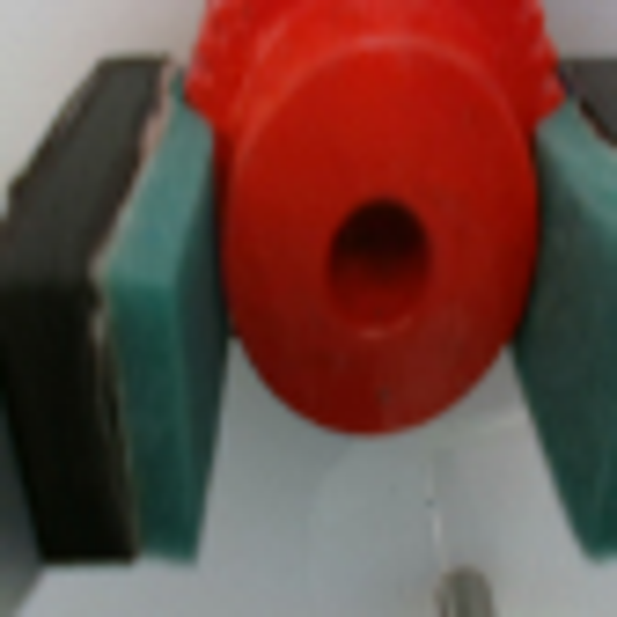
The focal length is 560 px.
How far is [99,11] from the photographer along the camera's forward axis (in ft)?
0.60
